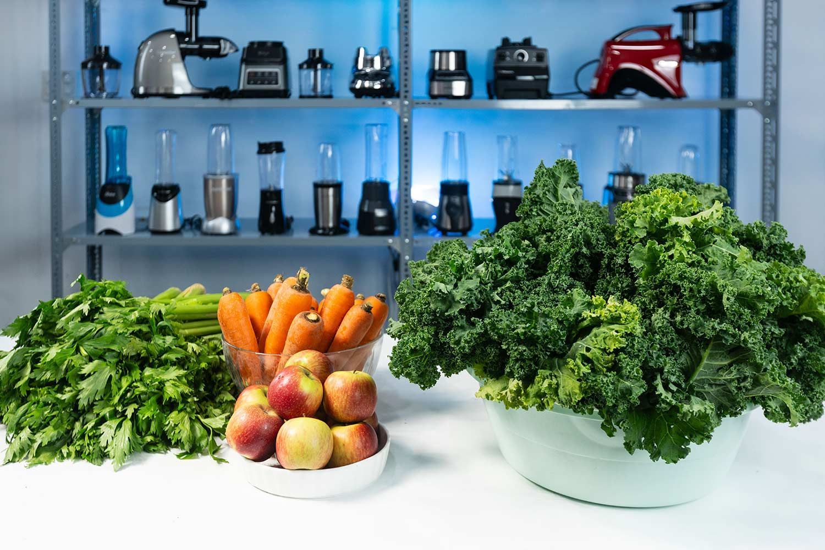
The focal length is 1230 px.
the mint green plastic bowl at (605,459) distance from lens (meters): 1.60
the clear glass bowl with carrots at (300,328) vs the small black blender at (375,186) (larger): small black blender
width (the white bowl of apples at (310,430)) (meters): 0.22
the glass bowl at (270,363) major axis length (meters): 0.23
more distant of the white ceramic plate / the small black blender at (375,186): small black blender
